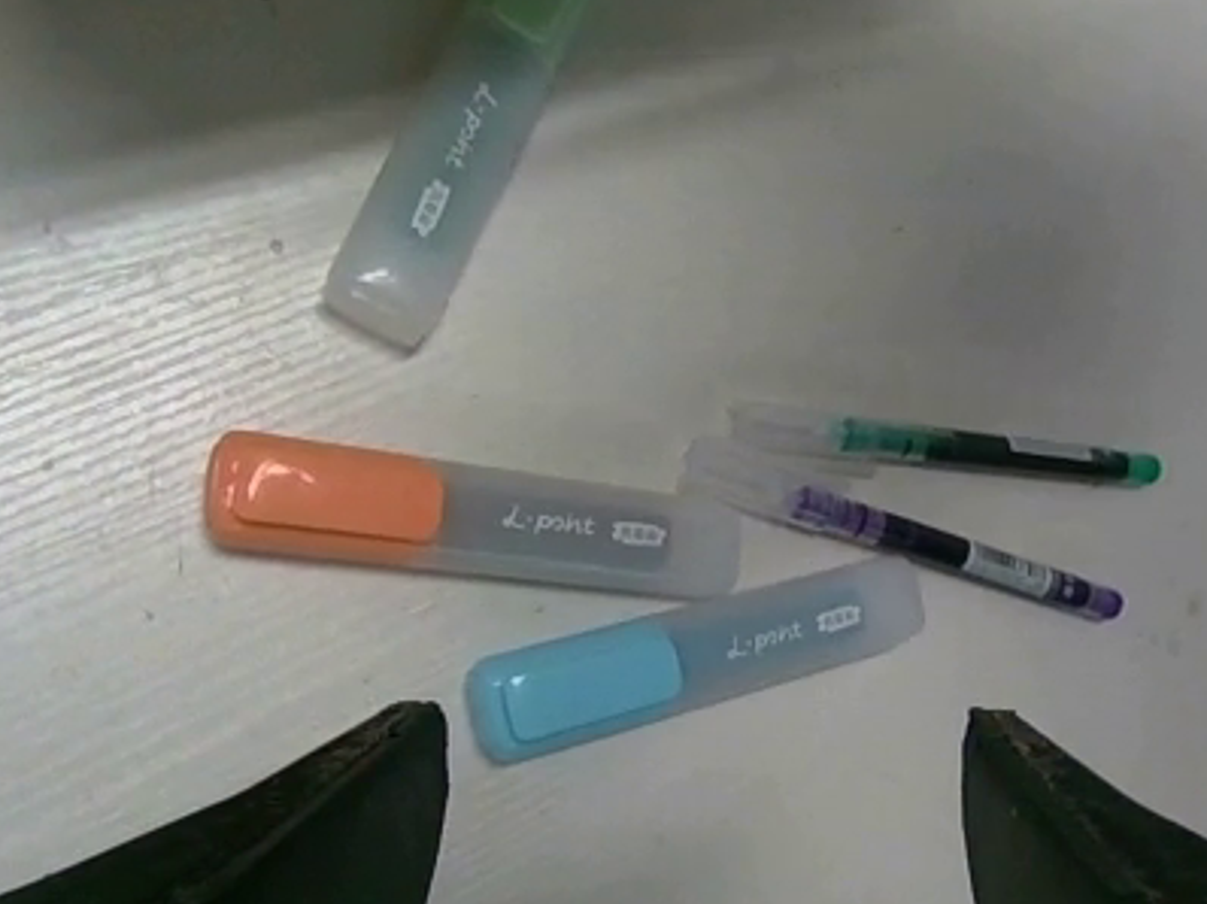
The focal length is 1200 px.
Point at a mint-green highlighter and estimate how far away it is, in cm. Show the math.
Position in the image: (444, 177)
Opposite edges: (431, 83), (528, 132)
Apparent size = √((528 − 431)² + (132 − 83)²) = 109 px
Real size ≈ 2.3 cm
Distance = focal length × real size ÷ apparent size = 1200 × 2.3 ÷ 109 = 25.3 cm
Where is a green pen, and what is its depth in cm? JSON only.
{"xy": [774, 429], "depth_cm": 30.3}
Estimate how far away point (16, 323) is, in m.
0.230
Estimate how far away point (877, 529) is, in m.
0.309
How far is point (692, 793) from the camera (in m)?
0.291
